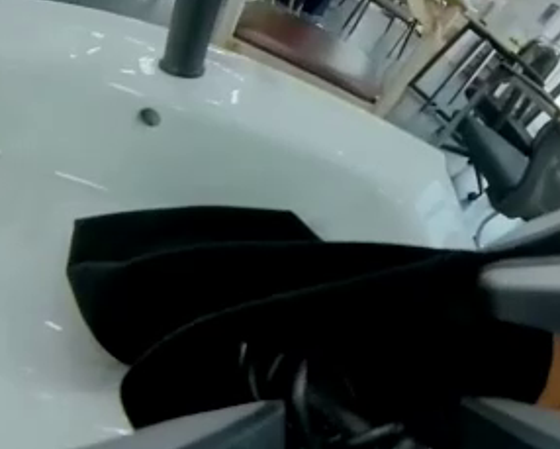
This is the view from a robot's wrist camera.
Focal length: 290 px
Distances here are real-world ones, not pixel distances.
Tell me how far it is between pixel [194, 93] and pixel [486, 110]. Use a full sentence.
Answer: Measured in 3D, the distance from pixel [194, 93] to pixel [486, 110] is 1.68 m.
How far is pixel [506, 253] to pixel [206, 169]? Use a full sentence.
Answer: Between pixel [506, 253] and pixel [206, 169], the distance is 0.26 m.
How far is pixel [271, 191] to pixel [351, 61]? Use a full sentence.
Answer: In the real scene, pixel [271, 191] and pixel [351, 61] are separated by 0.56 m, point to point.
what is distance of pixel [271, 191] to the camera
Use a full sentence.
Answer: From the viewpoint of this photo, pixel [271, 191] is 0.30 m away.
Could you estimate how far pixel [194, 93] is from the camera? Use a full sentence.
Answer: The range from the camera to pixel [194, 93] is 0.29 m.
How far into the scene is pixel [506, 253], counting from the camera? Use a full sentence.
Answer: Seen from the camera, pixel [506, 253] lies at a depth of 0.12 m.
Relative to the camera, is pixel [486, 110] nearer than pixel [351, 61]? Yes or no?
Answer: No
Tell me the distance between the camera and pixel [425, 104]. Use a full sentence.
Answer: The camera sees pixel [425, 104] at a depth of 2.34 m.
